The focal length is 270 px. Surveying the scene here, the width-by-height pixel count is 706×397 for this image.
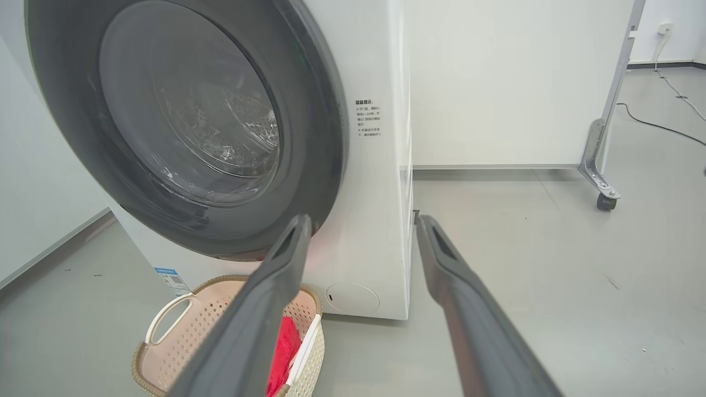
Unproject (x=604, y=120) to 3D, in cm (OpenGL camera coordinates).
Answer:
(71.0, 21.3, -73.4)

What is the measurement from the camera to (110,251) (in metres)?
0.876

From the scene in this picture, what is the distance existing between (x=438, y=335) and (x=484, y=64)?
2.251 ft

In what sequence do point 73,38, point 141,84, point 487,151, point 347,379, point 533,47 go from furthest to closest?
point 487,151, point 533,47, point 347,379, point 141,84, point 73,38

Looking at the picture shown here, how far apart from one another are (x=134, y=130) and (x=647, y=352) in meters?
0.909

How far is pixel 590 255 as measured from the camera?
2.021 ft

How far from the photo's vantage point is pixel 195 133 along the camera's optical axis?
424mm

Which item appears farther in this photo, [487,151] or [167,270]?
[487,151]

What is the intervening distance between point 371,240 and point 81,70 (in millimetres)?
465

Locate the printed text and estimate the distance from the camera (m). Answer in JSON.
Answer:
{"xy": [363, 119], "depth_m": 0.313}

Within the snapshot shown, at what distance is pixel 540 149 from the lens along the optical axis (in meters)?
0.827

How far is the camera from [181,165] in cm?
45.6

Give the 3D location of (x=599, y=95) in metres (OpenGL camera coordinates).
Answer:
(0.666, 0.272, -0.703)

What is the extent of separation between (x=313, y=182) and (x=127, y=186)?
12.75 inches

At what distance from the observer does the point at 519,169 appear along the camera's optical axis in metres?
0.970

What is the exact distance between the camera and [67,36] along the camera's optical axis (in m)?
0.318

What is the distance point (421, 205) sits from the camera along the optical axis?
87.1 cm
